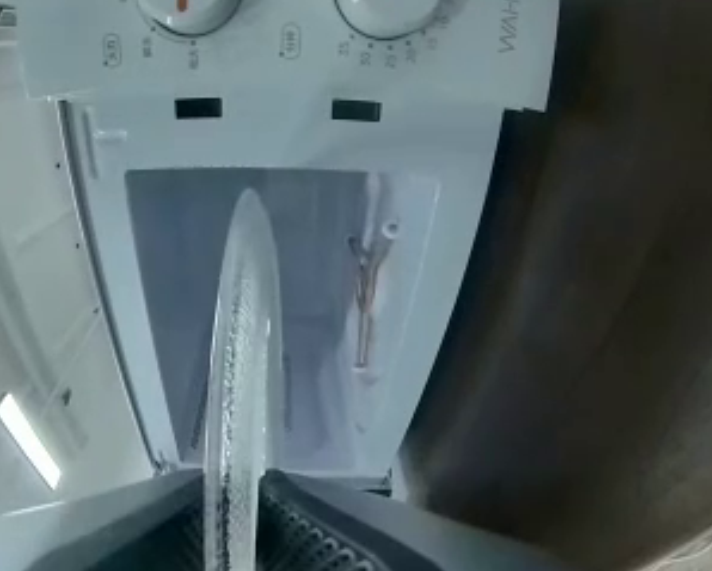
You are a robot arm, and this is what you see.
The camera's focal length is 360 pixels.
Which is farther out, pixel (333, 99) or pixel (29, 173)?
Answer:
Pixel (29, 173).
Estimate the camera's range to pixel (302, 438). Measure in millimeters.
Answer:
369 mm.
Which sits closer to the camera, the microwave at (290, 1) or pixel (166, 280), in this frame? If something is missing from the image, reply "N/A".
Answer:
The microwave at (290, 1).
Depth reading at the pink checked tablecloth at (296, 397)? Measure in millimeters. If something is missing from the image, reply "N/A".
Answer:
N/A
